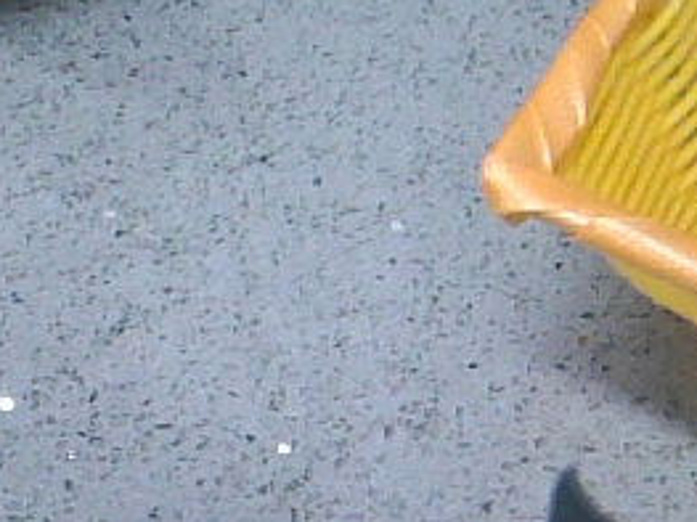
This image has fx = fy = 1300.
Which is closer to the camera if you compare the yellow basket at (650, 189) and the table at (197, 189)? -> the yellow basket
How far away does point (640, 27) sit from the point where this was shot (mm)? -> 294 millimetres
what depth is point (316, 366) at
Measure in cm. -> 33.0 centimetres
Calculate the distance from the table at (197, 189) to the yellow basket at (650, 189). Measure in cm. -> 12.8 centimetres
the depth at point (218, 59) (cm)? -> 39.2 centimetres
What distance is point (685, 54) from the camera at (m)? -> 0.308 metres
